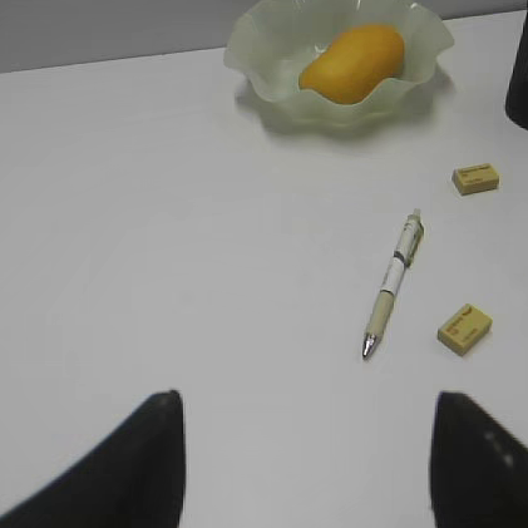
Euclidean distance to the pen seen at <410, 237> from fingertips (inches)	13.9
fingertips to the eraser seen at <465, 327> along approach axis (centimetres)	25.6
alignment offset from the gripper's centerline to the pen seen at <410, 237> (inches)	right by 3.2, down by 2.5
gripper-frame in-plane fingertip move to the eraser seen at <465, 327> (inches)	right by 4.1, down by 3.9
